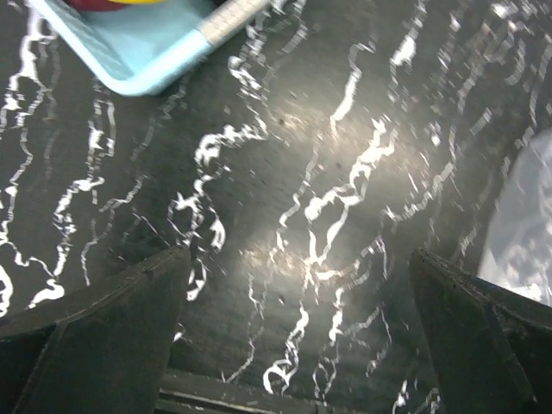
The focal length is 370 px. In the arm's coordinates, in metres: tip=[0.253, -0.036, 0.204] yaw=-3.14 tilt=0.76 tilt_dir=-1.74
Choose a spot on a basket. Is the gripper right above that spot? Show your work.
Basket: at (139, 43)
Where the gripper would land: (266, 204)
Offset right in the picture ~ -0.102 m
Offset up in the picture ~ 0.131 m
Picture right, in the arm's axes = (cos(yaw), sin(yaw)) = (cos(-3.14), sin(-3.14)) = (-1.000, -0.002)
Picture up, in the arm's axes = (-sin(yaw), cos(yaw)) = (0.002, -1.000)
Move = offset right * picture right + offset up * picture up = -0.102 * (-1.000, -0.002) + 0.131 * (0.002, -1.000) = (0.102, -0.131) m
New position = tip + move = (0.253, -0.036) + (0.102, -0.131) = (0.355, -0.167) m
Distance to move = sqrt(0.102**2 + (-0.131)**2) = 0.166 m
Lined up (within 0.02 m)? 0.166 >= 0.02, so no
